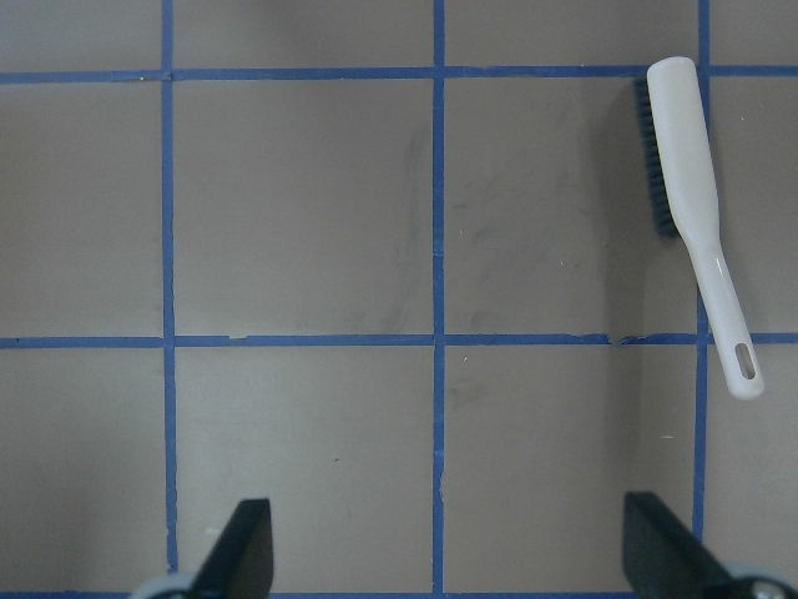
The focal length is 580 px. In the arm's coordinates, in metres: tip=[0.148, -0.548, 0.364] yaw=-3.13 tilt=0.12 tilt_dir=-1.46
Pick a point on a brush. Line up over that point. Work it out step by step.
Brush: pixel (682, 190)
Going straight down, the gripper lands at: (421, 372)
Gap right in the picture: about 0.214 m
Gap up in the picture: about 0.151 m
Picture right, in the arm's axes = (cos(yaw), sin(yaw)) = (cos(-3.13), sin(-3.13)) = (-1.000, -0.012)
Picture up, in the arm's axes = (-sin(yaw), cos(yaw)) = (0.012, -1.000)
Move = gap right * picture right + gap up * picture up = 0.214 * (-1.000, -0.012) + 0.151 * (0.012, -1.000) = (-0.212, -0.154) m
Target = tip + move = (0.148, -0.548) + (-0.212, -0.154) = (-0.064, -0.702) m
Distance to move = sqrt((-0.212)^2 + (-0.154)^2) = 0.262 m
Already lined up (within 0.02 m)? 0.262 >= 0.02, so no
